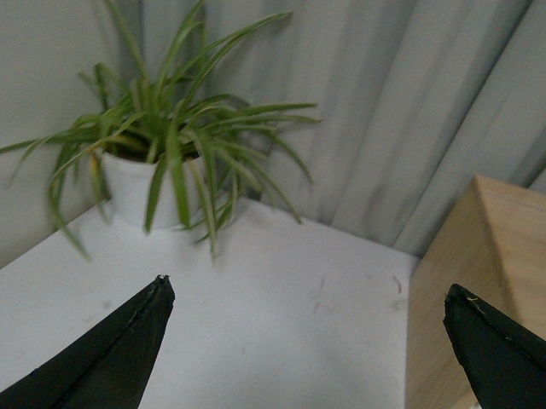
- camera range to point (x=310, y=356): 16.6 inches
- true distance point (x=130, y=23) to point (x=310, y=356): 21.2 inches
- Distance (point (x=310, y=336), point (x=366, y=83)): 14.2 inches
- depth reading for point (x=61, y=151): 18.1 inches
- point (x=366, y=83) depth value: 19.1 inches
